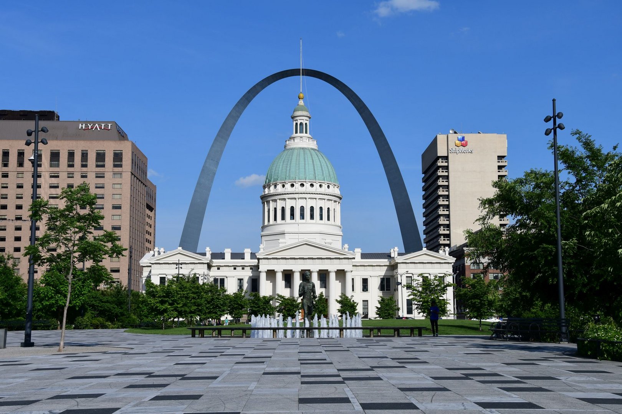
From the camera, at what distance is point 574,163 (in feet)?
131

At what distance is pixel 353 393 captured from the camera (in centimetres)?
1538

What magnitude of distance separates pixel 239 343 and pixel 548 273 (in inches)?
696

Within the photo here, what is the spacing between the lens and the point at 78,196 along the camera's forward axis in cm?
3456

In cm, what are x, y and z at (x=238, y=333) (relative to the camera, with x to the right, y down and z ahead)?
(-595, 1043, 5622)

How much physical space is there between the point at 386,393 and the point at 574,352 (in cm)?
1476

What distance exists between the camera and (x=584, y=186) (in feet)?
132

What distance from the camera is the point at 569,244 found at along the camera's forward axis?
36.7 metres

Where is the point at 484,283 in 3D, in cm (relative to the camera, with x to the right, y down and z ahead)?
(1768, 776, 6962)

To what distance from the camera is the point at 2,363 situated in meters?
25.4

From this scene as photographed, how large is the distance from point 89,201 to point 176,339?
571 inches

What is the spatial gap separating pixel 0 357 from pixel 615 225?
25587 millimetres

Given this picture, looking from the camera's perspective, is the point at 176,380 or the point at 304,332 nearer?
the point at 176,380

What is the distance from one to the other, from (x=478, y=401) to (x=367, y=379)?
15.1 ft

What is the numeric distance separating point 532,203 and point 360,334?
14.7 m

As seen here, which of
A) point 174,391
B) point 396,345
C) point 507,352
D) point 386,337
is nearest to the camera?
point 174,391

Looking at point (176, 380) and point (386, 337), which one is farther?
point (386, 337)

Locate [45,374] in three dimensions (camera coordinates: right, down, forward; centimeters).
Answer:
(-801, 507, 2067)

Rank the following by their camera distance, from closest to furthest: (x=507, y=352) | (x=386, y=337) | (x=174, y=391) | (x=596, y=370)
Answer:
(x=174, y=391) < (x=596, y=370) < (x=507, y=352) < (x=386, y=337)

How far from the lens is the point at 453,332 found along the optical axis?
177ft

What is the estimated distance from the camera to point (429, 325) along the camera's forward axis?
230ft

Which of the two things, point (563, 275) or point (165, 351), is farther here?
point (563, 275)

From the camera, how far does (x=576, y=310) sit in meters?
41.6
